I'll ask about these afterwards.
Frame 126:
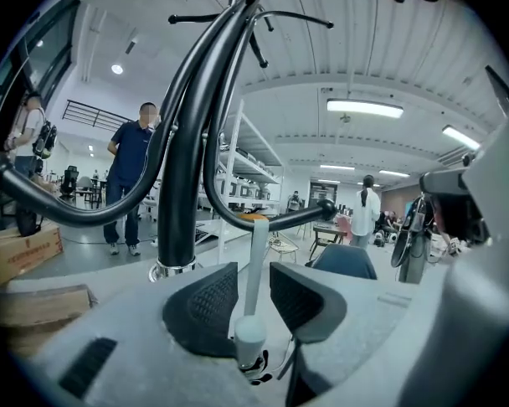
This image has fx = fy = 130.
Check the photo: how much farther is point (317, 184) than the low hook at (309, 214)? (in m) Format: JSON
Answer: {"estimate_m": 4.36}
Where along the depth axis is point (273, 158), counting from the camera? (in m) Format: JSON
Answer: {"estimate_m": 2.36}
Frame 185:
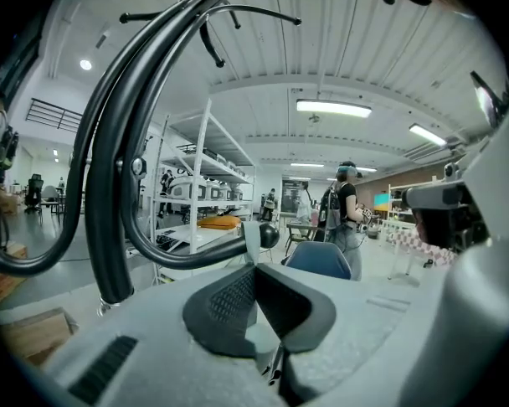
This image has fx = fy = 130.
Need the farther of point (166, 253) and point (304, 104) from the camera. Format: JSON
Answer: {"estimate": "point (304, 104)"}
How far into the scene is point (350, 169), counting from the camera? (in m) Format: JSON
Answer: {"estimate_m": 1.10}
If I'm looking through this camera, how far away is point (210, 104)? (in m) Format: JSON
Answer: {"estimate_m": 0.97}
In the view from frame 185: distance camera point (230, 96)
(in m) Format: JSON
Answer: {"estimate_m": 1.86}
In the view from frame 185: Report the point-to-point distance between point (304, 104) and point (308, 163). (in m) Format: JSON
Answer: {"estimate_m": 3.05}
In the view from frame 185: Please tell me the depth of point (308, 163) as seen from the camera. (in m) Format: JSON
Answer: {"estimate_m": 4.31}
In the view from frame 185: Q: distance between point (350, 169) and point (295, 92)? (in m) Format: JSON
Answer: {"estimate_m": 1.63}
